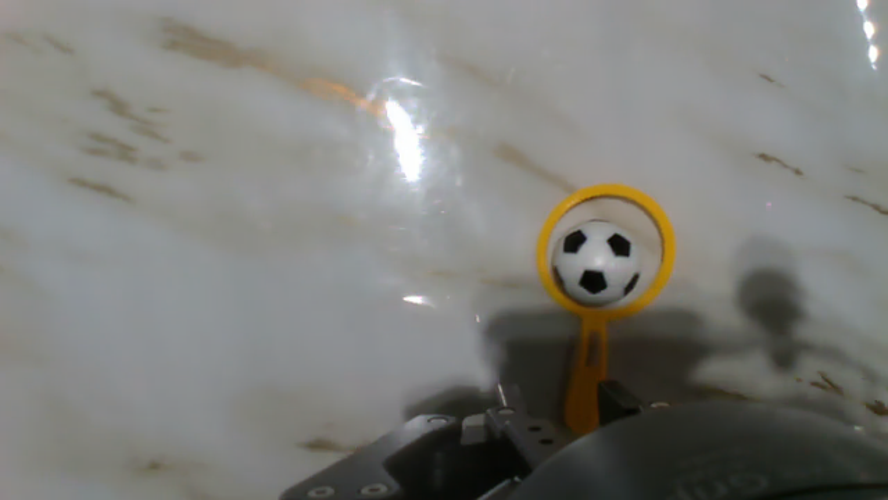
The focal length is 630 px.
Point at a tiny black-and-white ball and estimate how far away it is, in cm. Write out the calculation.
Location: (597, 259)
Endpoints: (552, 263), (640, 263)
Apparent size = 640 - 552 = 88 px
Actual size ≈ 3.4 cm
Depth = focal length * actual size / apparent size = 630 * 3.4 / 88 = 24.3 cm
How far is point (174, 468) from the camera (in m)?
0.280
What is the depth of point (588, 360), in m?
0.280
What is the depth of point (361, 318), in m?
0.278
